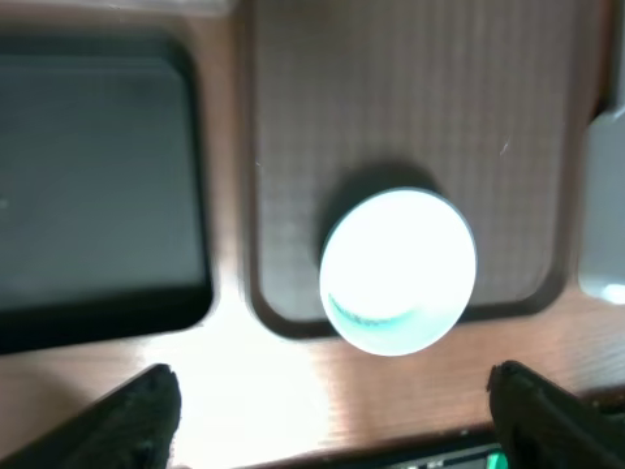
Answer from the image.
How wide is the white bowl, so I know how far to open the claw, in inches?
4.8 inches

